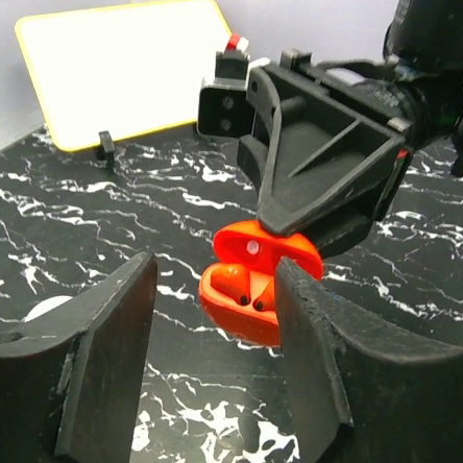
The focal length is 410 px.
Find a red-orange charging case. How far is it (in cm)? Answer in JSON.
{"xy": [242, 243], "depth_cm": 17.3}
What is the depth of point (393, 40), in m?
0.252
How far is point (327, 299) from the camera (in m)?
0.101
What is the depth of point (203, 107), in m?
0.294
